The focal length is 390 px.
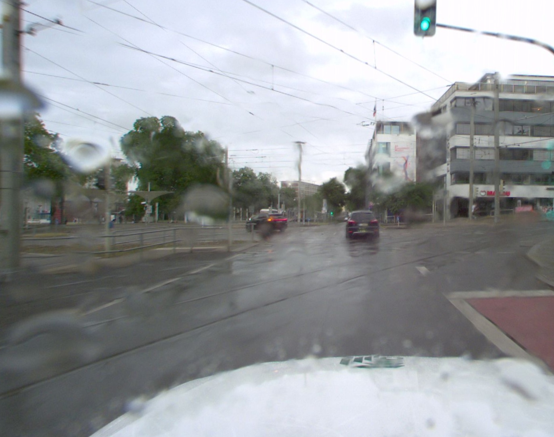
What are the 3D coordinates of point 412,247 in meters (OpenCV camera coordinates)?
(5.30, 1.13, 14.38)

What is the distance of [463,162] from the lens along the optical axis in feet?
145

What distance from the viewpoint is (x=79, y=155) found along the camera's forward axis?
2175 inches

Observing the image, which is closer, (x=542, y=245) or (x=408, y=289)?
(x=408, y=289)

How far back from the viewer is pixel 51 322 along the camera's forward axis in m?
6.39

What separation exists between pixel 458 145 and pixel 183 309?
45828mm

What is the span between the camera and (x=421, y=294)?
659 cm

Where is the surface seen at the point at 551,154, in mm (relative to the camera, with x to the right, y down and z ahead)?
(34791, -7996, 42646)

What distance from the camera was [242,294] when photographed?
7.54m

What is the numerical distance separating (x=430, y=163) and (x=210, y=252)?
51.3 metres

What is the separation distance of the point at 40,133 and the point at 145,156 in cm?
3403

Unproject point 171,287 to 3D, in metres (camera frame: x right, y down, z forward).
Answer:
(-2.10, 1.44, 9.02)

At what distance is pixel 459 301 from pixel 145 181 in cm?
8438

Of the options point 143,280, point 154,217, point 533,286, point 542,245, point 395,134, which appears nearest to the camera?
point 533,286

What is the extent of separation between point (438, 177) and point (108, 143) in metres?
47.7

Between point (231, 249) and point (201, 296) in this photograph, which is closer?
point (201, 296)

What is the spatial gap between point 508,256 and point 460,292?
5.96 meters

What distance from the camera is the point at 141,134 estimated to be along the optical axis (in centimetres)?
8691

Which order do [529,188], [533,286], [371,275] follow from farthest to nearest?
[529,188]
[371,275]
[533,286]

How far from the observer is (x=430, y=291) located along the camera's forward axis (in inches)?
270

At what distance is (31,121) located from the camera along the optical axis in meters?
52.2

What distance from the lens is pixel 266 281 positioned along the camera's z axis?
350 inches

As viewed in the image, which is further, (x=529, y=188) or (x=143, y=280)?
(x=529, y=188)
